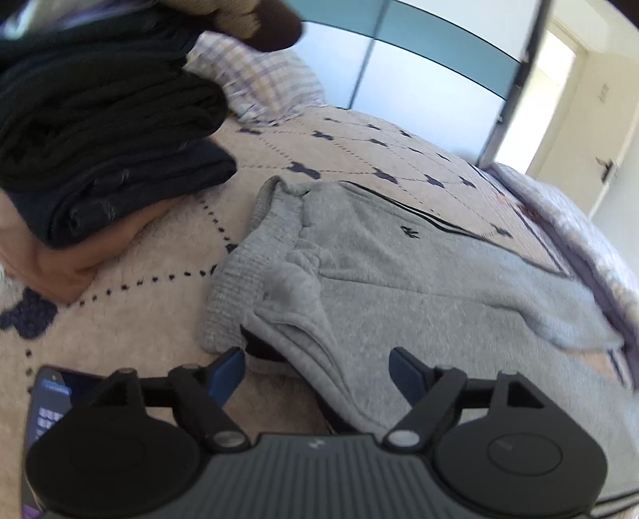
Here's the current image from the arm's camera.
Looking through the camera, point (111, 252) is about 20.0 cm away.
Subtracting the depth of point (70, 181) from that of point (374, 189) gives 37.3 cm.
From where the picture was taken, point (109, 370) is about 14.9 cm away.
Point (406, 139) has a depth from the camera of 104.1 cm.
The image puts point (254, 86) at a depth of 60.4 cm.
